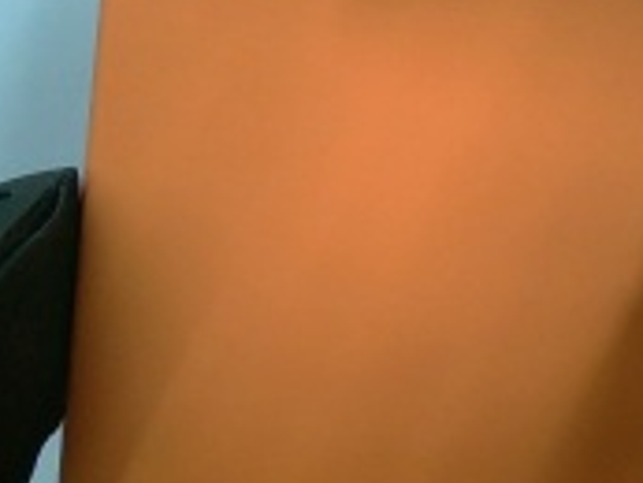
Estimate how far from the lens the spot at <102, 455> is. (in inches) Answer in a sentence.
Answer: Measured from the camera, the spot at <102, 455> is 3.3 inches away.
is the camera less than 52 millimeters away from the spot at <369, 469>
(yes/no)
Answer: no
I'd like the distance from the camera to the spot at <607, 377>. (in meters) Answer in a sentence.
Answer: Looking through the camera, the spot at <607, 377> is about 0.083 meters away.
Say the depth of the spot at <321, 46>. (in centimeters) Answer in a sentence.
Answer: From where the picture was taken, the spot at <321, 46> is about 9.0 centimeters away.
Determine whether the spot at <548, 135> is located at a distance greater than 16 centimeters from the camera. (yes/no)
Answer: no
